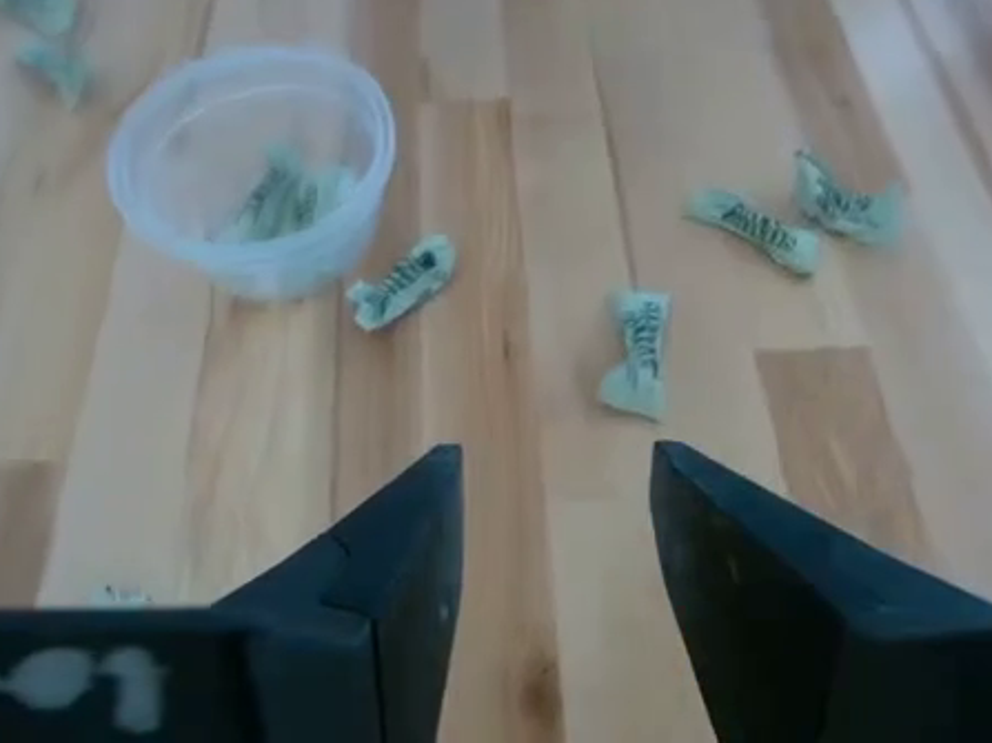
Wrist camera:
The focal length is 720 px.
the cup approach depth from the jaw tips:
0.238 m.
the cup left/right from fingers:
0.123 m to the left.
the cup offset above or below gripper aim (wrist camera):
0.019 m up.
